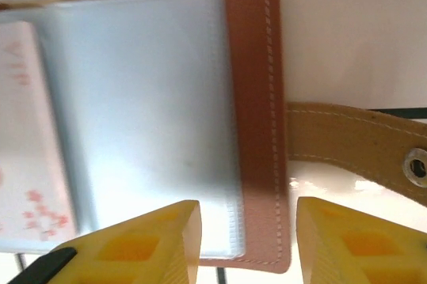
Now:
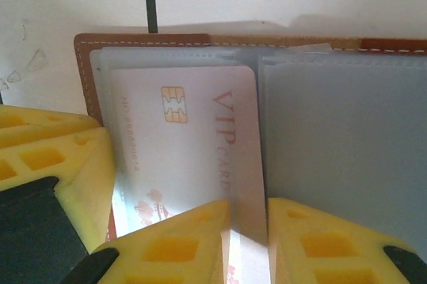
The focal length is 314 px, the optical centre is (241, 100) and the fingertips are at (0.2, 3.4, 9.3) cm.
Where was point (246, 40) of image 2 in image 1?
[31, 5]
